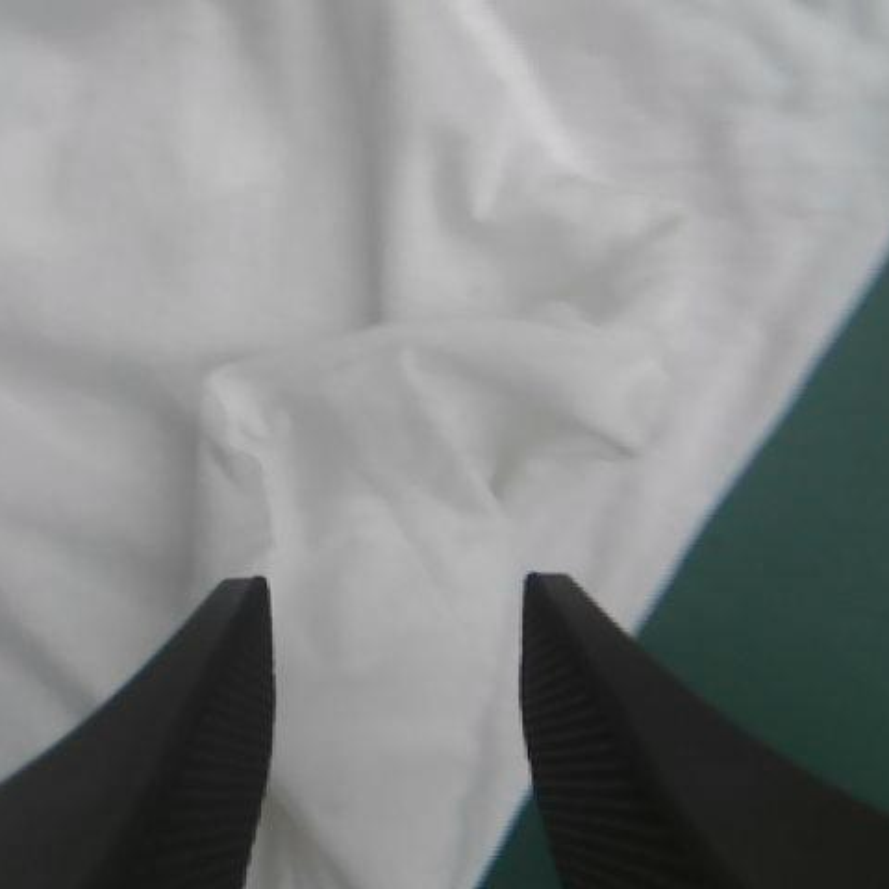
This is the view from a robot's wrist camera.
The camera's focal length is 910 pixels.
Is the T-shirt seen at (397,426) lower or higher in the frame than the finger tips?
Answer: higher
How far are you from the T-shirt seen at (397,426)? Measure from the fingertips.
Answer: approx. 7.9 centimetres
